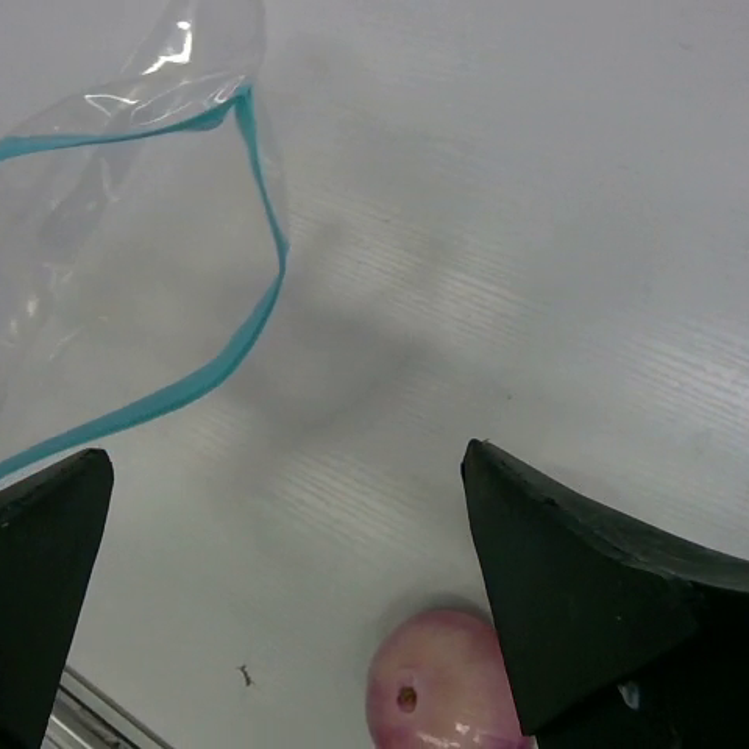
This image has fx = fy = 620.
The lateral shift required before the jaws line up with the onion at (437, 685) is 0.059 m to the right.
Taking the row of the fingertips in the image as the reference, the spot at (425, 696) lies below it.
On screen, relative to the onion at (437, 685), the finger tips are higher.
